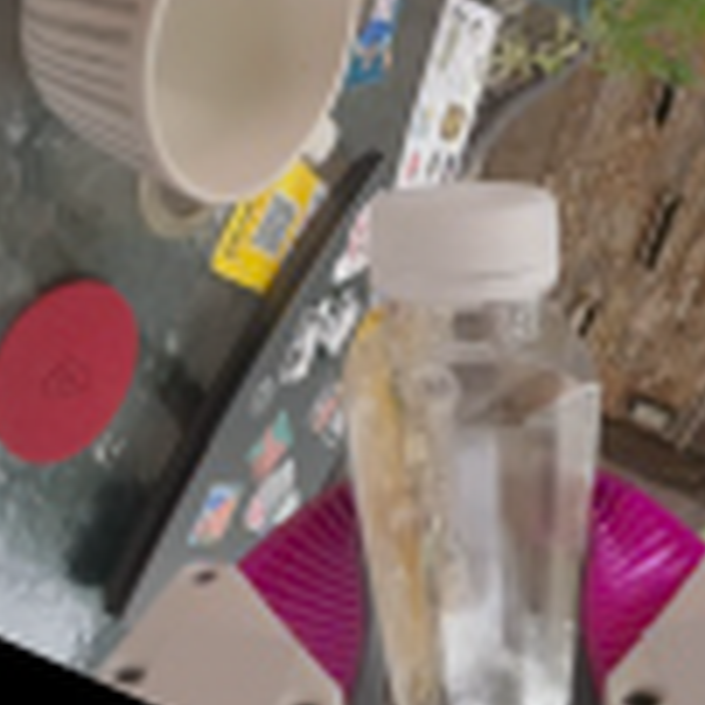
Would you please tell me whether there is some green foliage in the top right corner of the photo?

Yes, there is some green foliage in the top right corner.

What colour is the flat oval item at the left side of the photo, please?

Red.

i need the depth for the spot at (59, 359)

Its depth is about 24.5 cm.

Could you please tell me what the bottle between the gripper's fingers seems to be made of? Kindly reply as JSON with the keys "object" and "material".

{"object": "bottle", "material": "clear plastic"}

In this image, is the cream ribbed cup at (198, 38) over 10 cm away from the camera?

Yes

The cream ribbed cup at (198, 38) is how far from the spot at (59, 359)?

14.6 cm

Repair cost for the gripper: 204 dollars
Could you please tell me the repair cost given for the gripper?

The repair cost given for the gripper is 204 dollars.

